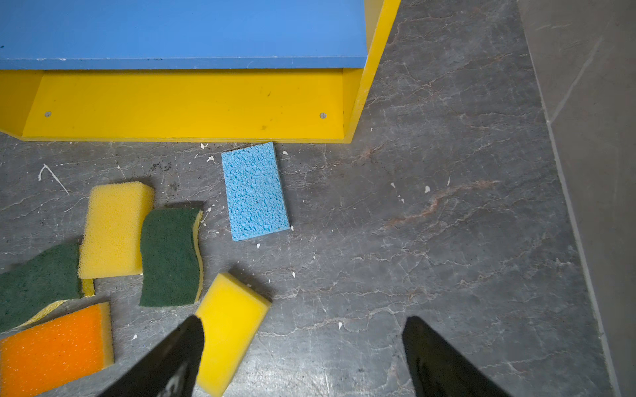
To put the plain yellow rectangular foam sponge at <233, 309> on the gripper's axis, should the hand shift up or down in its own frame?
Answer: The gripper should go down.
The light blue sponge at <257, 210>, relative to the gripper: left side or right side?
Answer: The light blue sponge at <257, 210>? left.
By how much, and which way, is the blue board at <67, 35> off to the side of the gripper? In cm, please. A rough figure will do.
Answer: About 22 cm to the left.
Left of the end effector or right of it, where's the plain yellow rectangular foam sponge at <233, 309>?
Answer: Hmm, left.
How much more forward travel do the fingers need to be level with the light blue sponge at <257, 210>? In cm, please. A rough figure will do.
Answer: 20 cm.
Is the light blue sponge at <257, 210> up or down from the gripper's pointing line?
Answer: The gripper should go down.
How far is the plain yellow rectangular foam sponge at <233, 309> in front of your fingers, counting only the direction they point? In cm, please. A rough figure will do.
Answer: Still 11 cm.
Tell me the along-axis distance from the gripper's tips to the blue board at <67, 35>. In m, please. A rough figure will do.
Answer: Estimated 0.19 m.
